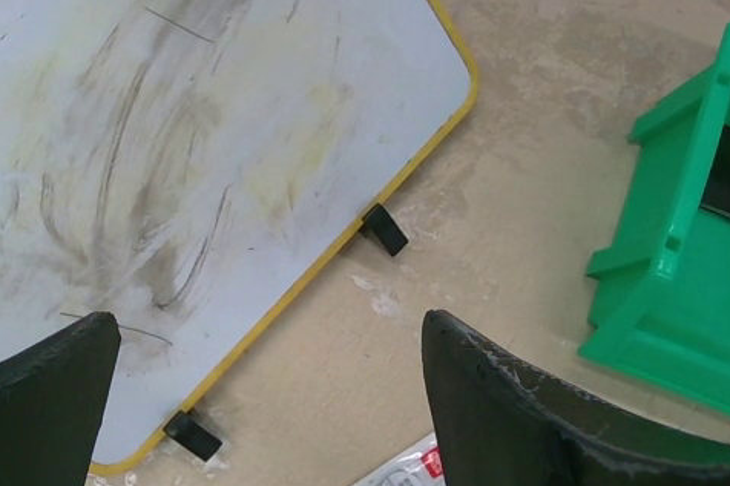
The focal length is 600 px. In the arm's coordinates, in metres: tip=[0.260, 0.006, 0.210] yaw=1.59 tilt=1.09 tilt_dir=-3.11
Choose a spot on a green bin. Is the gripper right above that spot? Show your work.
Green bin: at (686, 315)
Spot straight below the gripper: (287, 355)
Gap right in the picture ≈ 0.231 m
Gap up in the picture ≈ 0.022 m
Picture right, in the arm's axes = (cos(yaw), sin(yaw)) = (cos(1.59), sin(1.59)) = (-0.019, 1.000)
Picture up, in the arm's axes = (-sin(yaw), cos(yaw)) = (-1.000, -0.019)
Move = gap right × picture right + gap up × picture up = 0.231 × (-0.019, 1.000) + 0.022 × (-1.000, -0.019) = (-0.026, 0.231) m
Goal = tip + move = (0.260, 0.006) + (-0.026, 0.231) = (0.234, 0.237) m
Length of the move = √((-0.026)² + 0.231²) = 0.232 m
Lined up (within 0.02 m)? 0.232 ≥ 0.02, so no
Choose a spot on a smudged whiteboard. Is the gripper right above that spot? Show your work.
Smudged whiteboard: at (151, 111)
Spot straight below the gripper: (287, 355)
Gap right in the picture ≈ -0.059 m
Gap up in the picture ≈ 0.104 m
Picture right, in the arm's axes = (cos(yaw), sin(yaw)) = (cos(1.59), sin(1.59)) = (-0.019, 1.000)
Picture up, in the arm's axes = (-sin(yaw), cos(yaw)) = (-1.000, -0.019)
Move = gap right × picture right + gap up × picture up = -0.059 × (-0.019, 1.000) + 0.104 × (-1.000, -0.019) = (-0.103, -0.061) m
Goal = tip + move = (0.260, 0.006) + (-0.103, -0.061) = (0.157, -0.055) m
Length of the move = √((-0.103)² + (-0.061)²) = 0.120 m
Lined up (within 0.02 m)? 0.120 ≥ 0.02, so no
